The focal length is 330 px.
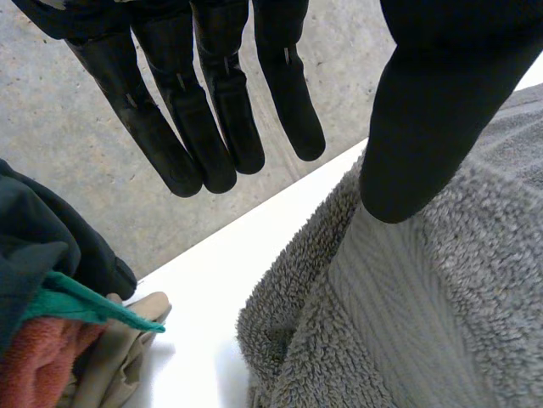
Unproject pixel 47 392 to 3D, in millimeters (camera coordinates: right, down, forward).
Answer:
(-140, 115, 206)

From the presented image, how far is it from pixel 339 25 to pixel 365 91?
13.0 centimetres

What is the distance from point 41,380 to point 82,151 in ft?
1.275

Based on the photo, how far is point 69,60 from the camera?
0.481 meters

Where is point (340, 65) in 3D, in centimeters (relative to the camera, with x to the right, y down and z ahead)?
(13.0, -27.0, 63.2)

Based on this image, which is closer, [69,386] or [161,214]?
[69,386]

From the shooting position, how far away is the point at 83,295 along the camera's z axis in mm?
217

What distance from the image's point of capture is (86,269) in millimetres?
315

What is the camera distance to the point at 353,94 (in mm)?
652

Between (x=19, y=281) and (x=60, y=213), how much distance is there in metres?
0.148

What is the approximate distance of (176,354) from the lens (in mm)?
293

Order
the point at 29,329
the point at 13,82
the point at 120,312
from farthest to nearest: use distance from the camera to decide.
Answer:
the point at 13,82 → the point at 120,312 → the point at 29,329

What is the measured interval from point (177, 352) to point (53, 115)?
402 millimetres

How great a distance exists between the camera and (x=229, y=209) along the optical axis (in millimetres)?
608

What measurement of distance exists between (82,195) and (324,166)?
427mm

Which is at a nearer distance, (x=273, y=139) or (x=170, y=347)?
(x=170, y=347)

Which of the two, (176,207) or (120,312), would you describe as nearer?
(120,312)

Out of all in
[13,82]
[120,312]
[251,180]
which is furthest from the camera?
[251,180]

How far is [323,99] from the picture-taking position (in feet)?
2.087

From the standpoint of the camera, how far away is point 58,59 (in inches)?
18.64

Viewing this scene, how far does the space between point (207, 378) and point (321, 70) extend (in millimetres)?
554

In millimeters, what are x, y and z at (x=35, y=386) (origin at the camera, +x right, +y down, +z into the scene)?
(-141, 107, 197)

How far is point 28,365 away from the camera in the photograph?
158 mm
